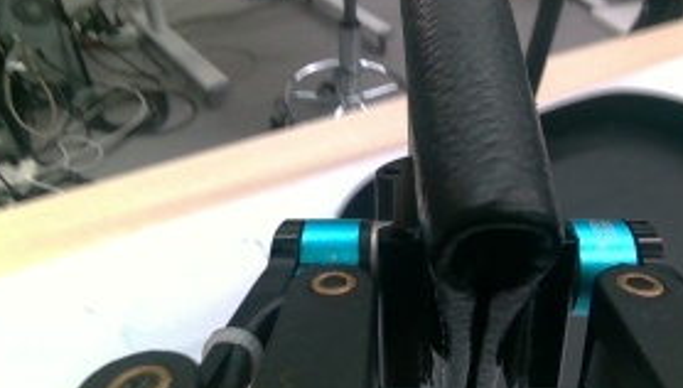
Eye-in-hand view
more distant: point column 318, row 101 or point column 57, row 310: Point column 318, row 101.
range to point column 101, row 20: 170.8 cm.
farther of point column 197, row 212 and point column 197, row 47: Point column 197, row 47.
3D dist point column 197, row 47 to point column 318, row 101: 53.2 cm.
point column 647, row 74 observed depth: 42.3 cm.
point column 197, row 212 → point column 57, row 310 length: 8.1 cm.
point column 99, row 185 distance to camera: 34.3 cm.
